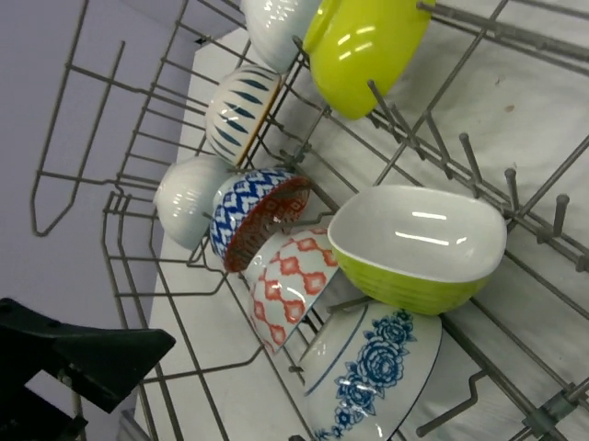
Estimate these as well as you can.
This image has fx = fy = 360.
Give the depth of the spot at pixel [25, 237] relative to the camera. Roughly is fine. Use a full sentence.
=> The range from the camera to the spot at pixel [25, 237] is 60 centimeters.
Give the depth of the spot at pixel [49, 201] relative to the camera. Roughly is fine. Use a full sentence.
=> The range from the camera to the spot at pixel [49, 201] is 60 centimeters.
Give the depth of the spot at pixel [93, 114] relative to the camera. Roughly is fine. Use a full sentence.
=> The range from the camera to the spot at pixel [93, 114] is 58 centimeters.
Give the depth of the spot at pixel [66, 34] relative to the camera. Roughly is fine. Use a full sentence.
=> The range from the camera to the spot at pixel [66, 34] is 51 centimeters.
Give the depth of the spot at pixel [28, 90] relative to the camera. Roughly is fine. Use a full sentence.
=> The range from the camera to the spot at pixel [28, 90] is 52 centimeters.
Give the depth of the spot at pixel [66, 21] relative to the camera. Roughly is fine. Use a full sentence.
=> The range from the camera to the spot at pixel [66, 21] is 51 centimeters.
